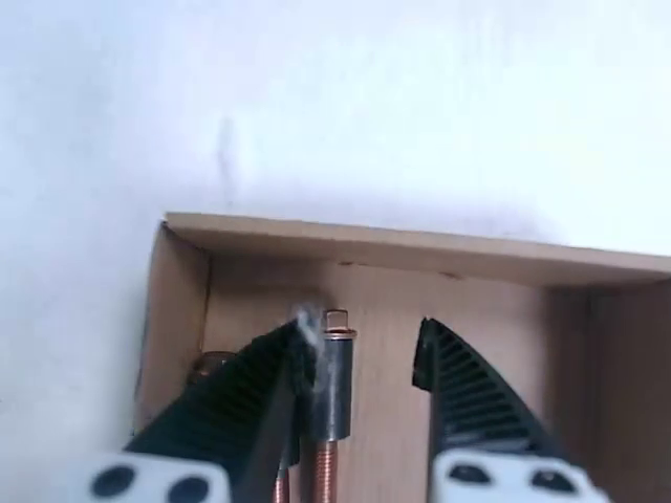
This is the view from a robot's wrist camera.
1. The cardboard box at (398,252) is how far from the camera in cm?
12.8 cm
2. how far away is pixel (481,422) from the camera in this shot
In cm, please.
9.0 cm
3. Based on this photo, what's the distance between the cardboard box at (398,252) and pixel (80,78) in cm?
12.9 cm
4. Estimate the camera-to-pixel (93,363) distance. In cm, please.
16.2 cm
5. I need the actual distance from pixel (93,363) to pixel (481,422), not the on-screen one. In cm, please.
13.3 cm
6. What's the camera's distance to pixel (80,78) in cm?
16.6 cm
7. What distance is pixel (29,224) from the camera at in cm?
16.4 cm
